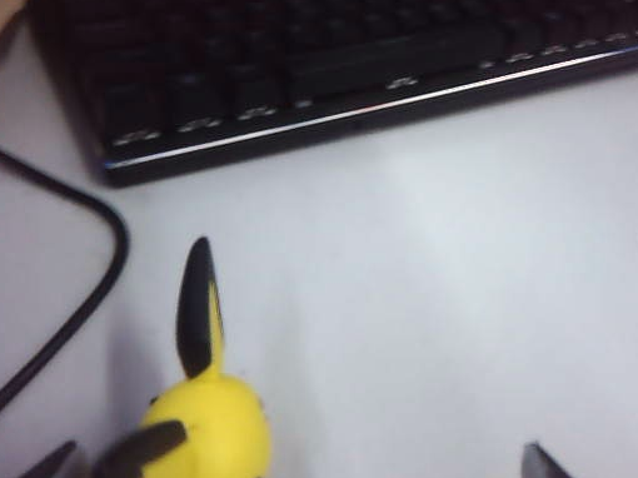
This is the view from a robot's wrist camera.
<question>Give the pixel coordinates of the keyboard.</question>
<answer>x=358, y=36</answer>
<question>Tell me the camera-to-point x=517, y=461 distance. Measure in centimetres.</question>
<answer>Approx. 17.0 centimetres.</answer>
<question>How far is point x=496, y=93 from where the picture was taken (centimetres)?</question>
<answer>Approx. 27.7 centimetres.</answer>
